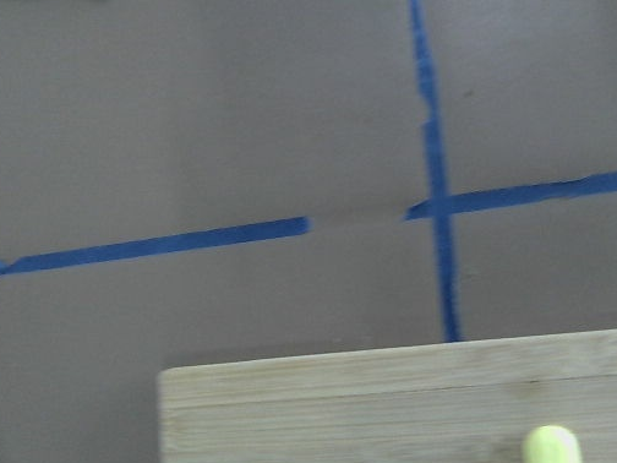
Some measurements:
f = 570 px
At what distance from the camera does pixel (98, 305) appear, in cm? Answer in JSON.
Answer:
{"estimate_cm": 34.6}
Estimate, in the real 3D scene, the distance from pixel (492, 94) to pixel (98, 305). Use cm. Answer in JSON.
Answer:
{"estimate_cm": 25.7}
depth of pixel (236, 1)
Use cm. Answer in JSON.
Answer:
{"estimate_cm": 33.6}
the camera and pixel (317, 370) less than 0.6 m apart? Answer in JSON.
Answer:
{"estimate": true}
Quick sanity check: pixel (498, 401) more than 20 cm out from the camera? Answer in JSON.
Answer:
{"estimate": true}
